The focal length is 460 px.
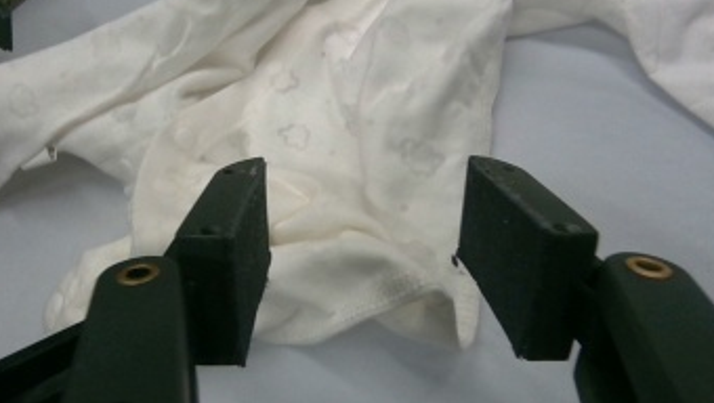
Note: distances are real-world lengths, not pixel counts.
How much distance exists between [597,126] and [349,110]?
3.97 inches

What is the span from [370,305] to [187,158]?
111 millimetres

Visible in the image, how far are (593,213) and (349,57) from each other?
128 millimetres

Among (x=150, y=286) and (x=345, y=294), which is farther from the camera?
(x=345, y=294)

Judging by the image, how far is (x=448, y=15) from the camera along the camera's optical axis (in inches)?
8.26

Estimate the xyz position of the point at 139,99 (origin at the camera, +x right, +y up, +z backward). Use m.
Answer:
(-0.103, 0.048, -0.210)

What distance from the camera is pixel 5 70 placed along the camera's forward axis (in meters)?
0.21

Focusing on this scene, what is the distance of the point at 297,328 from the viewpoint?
0.498 feet

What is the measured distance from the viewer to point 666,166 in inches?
6.31

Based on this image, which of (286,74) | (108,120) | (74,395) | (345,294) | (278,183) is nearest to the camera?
(74,395)

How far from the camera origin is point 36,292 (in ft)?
0.69

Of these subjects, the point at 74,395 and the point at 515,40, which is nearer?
the point at 74,395

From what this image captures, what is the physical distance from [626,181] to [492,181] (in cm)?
9.4

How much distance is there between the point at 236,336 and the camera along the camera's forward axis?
3.13 inches

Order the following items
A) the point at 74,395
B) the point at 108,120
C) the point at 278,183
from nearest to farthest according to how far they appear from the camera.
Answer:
the point at 74,395 → the point at 278,183 → the point at 108,120

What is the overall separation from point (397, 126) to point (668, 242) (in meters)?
0.10

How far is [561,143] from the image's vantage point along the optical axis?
175 mm

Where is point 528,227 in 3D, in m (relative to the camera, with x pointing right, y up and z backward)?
(0.029, -0.004, -0.079)

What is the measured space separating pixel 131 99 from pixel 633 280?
0.21m

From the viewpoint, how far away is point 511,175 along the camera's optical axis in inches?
3.76

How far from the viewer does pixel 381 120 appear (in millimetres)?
193

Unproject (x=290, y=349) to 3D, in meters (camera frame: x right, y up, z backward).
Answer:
(-0.024, -0.053, -0.163)

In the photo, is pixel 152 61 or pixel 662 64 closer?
pixel 662 64
